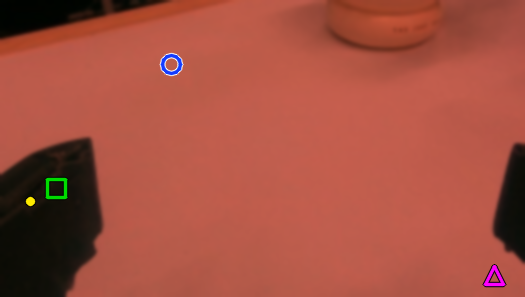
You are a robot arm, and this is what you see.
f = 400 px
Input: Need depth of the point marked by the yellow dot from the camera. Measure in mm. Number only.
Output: 64
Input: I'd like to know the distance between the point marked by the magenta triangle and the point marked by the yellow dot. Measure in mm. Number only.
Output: 192
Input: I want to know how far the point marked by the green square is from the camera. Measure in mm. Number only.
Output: 70
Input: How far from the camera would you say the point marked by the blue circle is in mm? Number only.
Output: 347
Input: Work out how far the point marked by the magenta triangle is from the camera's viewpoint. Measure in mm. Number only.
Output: 184
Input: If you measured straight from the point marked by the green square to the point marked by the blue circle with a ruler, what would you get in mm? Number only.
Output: 291
